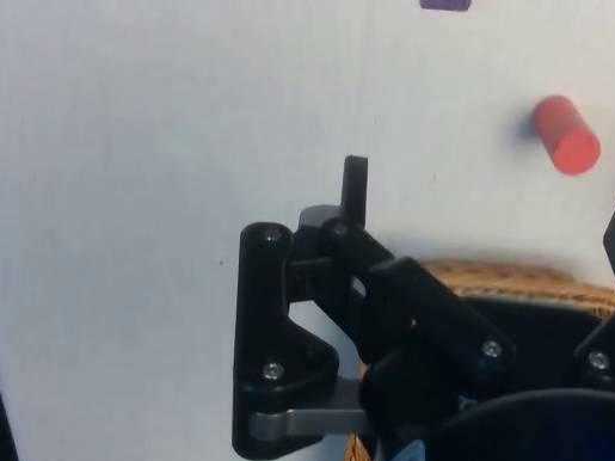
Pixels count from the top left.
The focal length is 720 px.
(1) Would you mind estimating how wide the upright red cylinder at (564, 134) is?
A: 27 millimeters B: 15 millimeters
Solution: A: 27 millimeters
